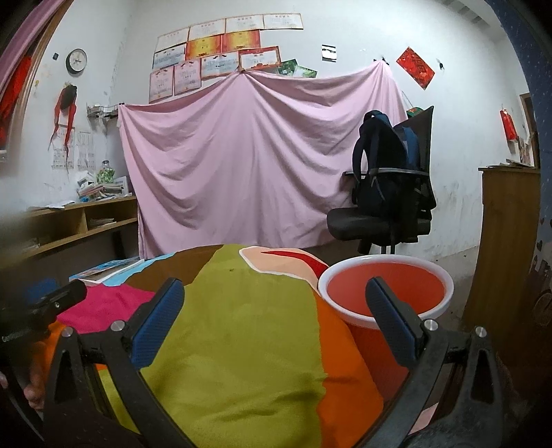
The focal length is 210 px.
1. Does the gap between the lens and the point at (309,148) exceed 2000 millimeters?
no
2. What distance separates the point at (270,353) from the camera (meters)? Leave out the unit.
0.179
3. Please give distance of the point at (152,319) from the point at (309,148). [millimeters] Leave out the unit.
1256
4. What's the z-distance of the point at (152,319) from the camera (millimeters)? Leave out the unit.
73
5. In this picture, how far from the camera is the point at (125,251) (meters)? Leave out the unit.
1.309
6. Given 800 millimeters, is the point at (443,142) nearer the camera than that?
no
